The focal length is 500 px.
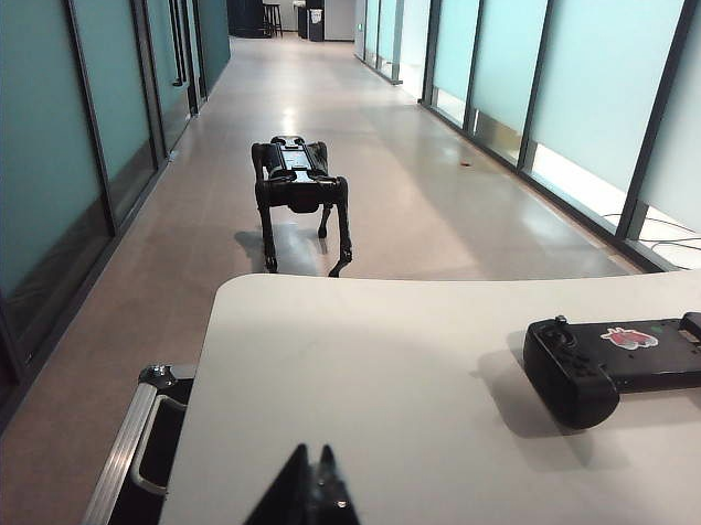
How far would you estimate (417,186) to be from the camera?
10.139 feet

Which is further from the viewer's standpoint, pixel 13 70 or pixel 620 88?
pixel 620 88

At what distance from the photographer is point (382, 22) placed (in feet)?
20.95

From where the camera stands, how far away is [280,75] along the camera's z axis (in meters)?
6.13

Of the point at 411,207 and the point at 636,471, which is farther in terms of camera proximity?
the point at 411,207

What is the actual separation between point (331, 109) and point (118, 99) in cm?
289.5

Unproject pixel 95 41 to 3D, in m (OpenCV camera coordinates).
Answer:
(-1.059, -0.921, 2.116)

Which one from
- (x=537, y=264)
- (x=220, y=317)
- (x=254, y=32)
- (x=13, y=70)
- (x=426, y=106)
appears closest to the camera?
(x=220, y=317)

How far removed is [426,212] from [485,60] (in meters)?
1.80

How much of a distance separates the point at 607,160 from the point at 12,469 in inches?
102.87

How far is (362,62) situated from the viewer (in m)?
7.30

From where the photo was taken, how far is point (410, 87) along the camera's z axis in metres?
5.90

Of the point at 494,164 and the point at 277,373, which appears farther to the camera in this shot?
the point at 494,164

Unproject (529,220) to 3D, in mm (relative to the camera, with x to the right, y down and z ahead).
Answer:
(957, -228, 2668)

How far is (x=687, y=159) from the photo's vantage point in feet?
6.43

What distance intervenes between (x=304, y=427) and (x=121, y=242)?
2.13 metres

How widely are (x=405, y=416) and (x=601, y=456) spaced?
5.95 inches

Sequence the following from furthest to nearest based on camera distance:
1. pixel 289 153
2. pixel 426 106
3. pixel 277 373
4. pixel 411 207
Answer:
pixel 426 106
pixel 411 207
pixel 289 153
pixel 277 373

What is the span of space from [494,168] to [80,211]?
2624mm

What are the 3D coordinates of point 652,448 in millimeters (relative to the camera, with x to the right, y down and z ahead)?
(238, 146, 390)

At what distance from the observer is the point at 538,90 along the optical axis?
3.08 m

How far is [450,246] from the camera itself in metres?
2.35

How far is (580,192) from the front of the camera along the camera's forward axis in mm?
2801
